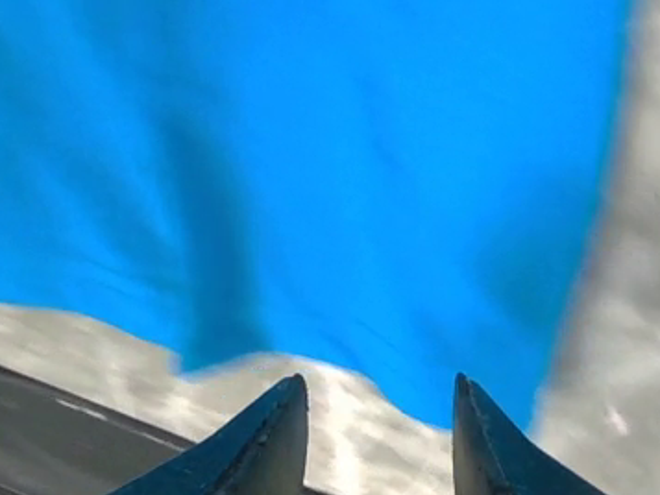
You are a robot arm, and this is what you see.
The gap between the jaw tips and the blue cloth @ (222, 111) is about 0.09 m.
